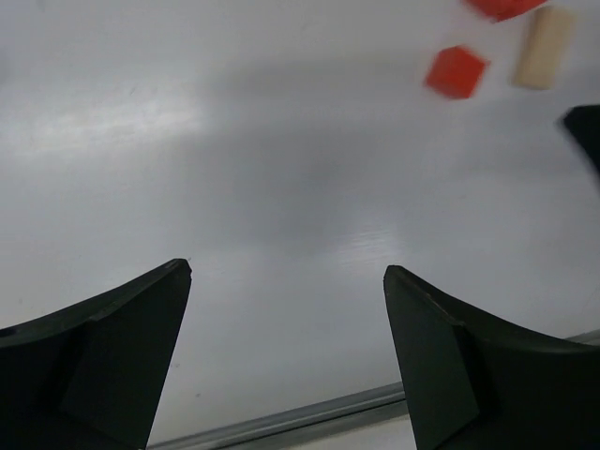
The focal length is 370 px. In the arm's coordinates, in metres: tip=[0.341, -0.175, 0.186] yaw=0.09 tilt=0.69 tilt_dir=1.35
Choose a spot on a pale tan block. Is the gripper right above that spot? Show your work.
Pale tan block: at (553, 23)
Where the gripper would land: (245, 202)
Gap right in the image ~ 0.271 m
Gap up in the image ~ 0.153 m
Image right, in the arm's axes = (cos(yaw), sin(yaw)) = (cos(0.09), sin(0.09)) = (0.996, 0.090)
Image up, in the arm's axes = (-sin(yaw), cos(yaw)) = (-0.090, 0.996)
Move = gap right * image right + gap up * image up = 0.271 * (0.996, 0.090) + 0.153 * (-0.090, 0.996) = (0.256, 0.177) m
Goal = tip + move = (0.341, -0.175) + (0.256, 0.177) = (0.597, 0.002) m
Distance to move = sqrt(0.256**2 + 0.177**2) = 0.311 m
Lined up (within 0.02 m)? 0.311 >= 0.02, so no
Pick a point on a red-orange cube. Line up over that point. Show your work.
Red-orange cube: at (457, 70)
Where the gripper would land: (245, 202)
Gap right in the image ~ 0.167 m
Gap up in the image ~ 0.107 m
Image right, in the arm's axes = (cos(yaw), sin(yaw)) = (cos(0.09), sin(0.09)) = (0.996, 0.090)
Image up, in the arm's axes = (-sin(yaw), cos(yaw)) = (-0.090, 0.996)
Move = gap right * image right + gap up * image up = 0.167 * (0.996, 0.090) + 0.107 * (-0.090, 0.996) = (0.157, 0.122) m
Goal = tip + move = (0.341, -0.175) + (0.157, 0.122) = (0.498, -0.053) m
Distance to move = sqrt(0.157**2 + 0.122**2) = 0.199 m
Lined up to begin with (within 0.02 m)? 0.199 >= 0.02, so no
